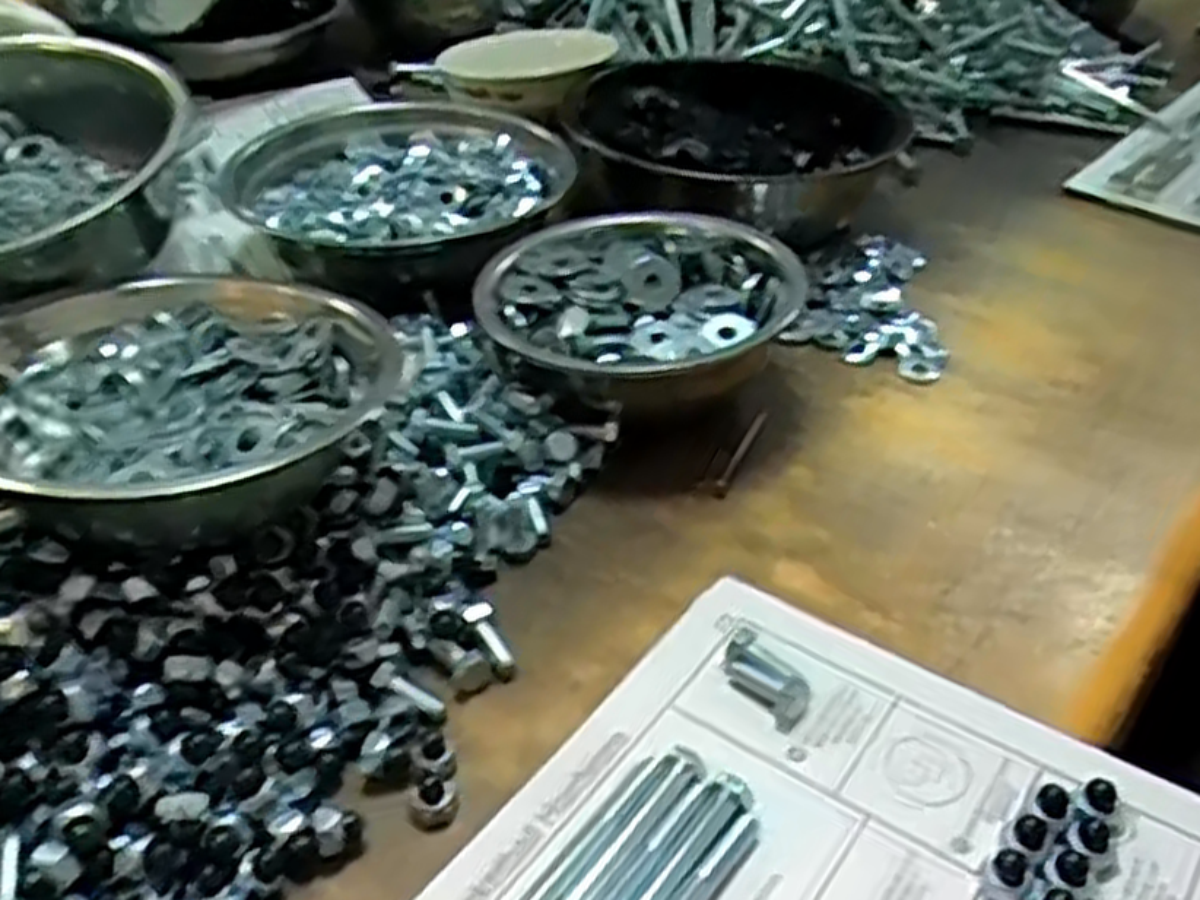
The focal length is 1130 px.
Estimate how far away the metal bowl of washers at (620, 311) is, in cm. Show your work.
Edges: (471, 302), (806, 302)
Real span ≈ 18.5 cm
Span in pixels = 806 - 471 = 335 px
Distance = focal length × real span / span in pixels = 1130 × 18.5 / 335 = 62.4 cm
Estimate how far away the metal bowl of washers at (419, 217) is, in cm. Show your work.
Edges: (225, 208), (571, 150)
Real span ≈ 23.3 cm
Span in pixels = √((571 - 225)² + (208 - 150)²) = 351 px
Distance = focal length × real span / span in pixels = 1130 × 23.3 / 351 = 75.0 cm
